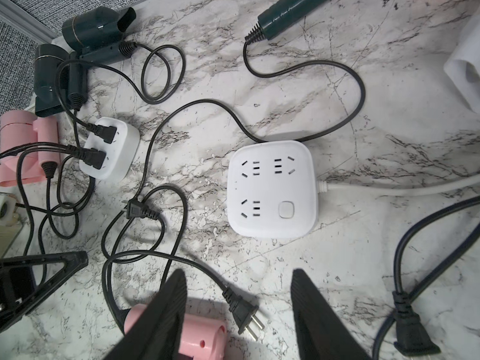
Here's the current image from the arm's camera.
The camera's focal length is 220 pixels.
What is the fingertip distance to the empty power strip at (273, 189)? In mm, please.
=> 147 millimetres
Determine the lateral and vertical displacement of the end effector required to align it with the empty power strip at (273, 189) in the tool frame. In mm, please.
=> 35 millimetres to the right and 43 millimetres down
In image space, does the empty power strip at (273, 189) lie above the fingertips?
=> yes
